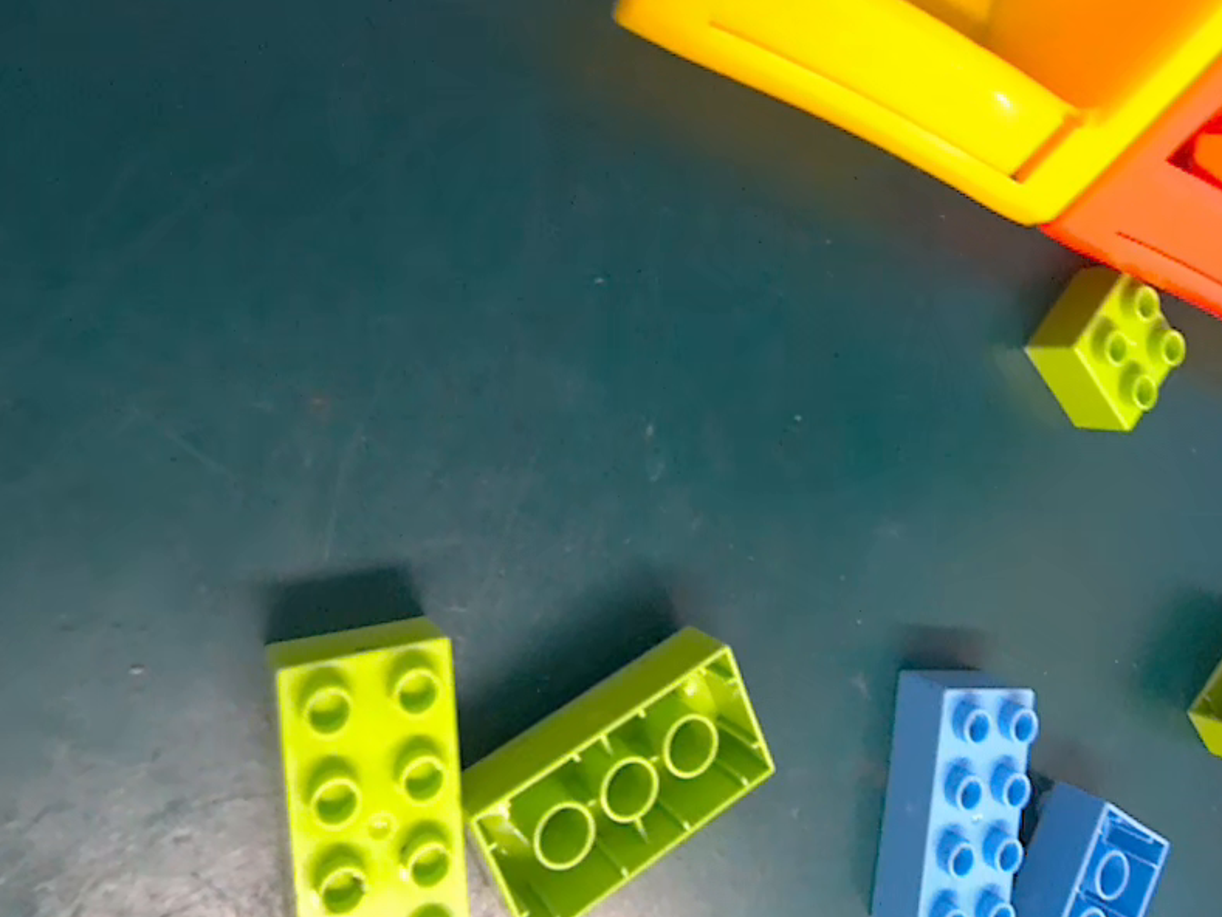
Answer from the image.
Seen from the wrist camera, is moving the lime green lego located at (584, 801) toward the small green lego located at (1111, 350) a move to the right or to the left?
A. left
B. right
B. right
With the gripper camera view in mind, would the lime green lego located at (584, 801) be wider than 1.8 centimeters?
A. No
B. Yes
B. Yes
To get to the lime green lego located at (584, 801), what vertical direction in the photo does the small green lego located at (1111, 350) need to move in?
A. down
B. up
A. down
